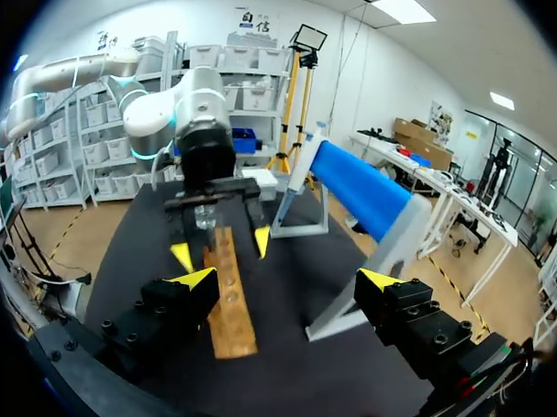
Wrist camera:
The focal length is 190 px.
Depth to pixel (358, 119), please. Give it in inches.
About 99 in
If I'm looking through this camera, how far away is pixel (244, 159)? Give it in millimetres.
About 2245 mm
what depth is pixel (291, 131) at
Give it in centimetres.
About 233 cm
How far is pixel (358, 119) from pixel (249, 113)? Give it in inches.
About 70 in
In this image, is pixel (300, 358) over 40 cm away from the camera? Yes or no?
No
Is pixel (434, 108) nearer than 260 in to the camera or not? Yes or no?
Yes
